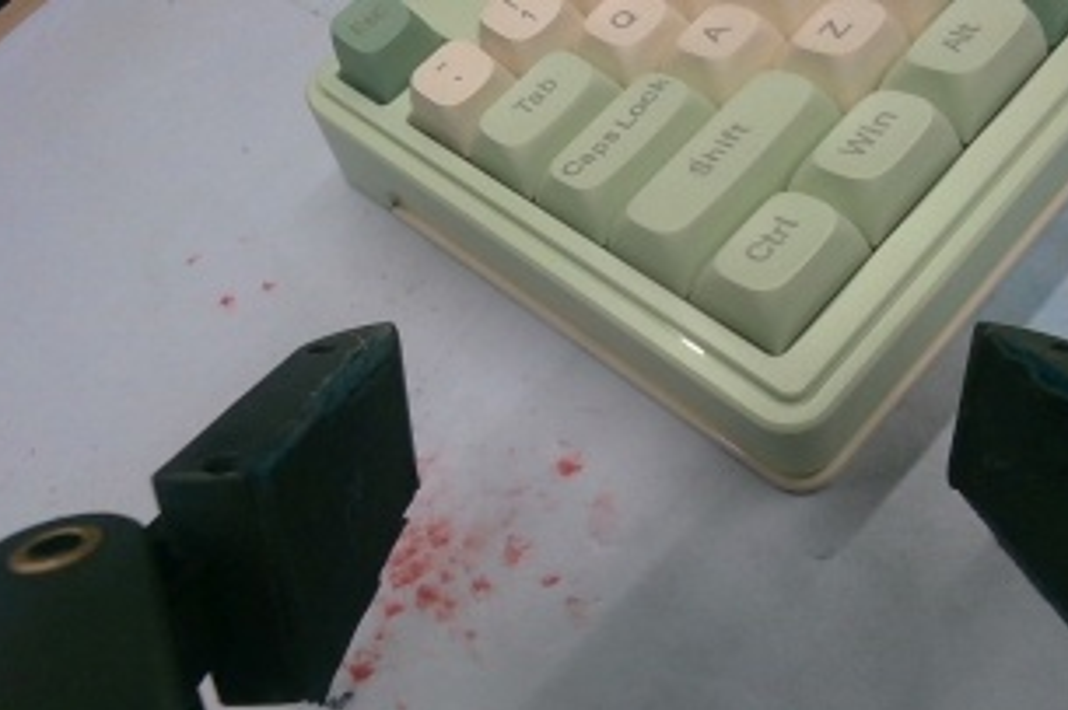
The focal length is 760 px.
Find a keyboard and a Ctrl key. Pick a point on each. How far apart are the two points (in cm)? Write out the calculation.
Keyboard: pixel (751, 183), depth ≈ 11.9 cm
Ctrl key: pixel (782, 271), depth ≈ 10.8 cm
Difference in the image plane ≈ 1.6 cm
Depth difference = 11.9 - 10.8 = 1.1 cm
Distance = √(difference in the image plane² + depth difference²) = √(1.6² + 1.1²) = 1.9 cm
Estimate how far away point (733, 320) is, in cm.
11.4
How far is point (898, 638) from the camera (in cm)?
11.0
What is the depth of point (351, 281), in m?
0.178
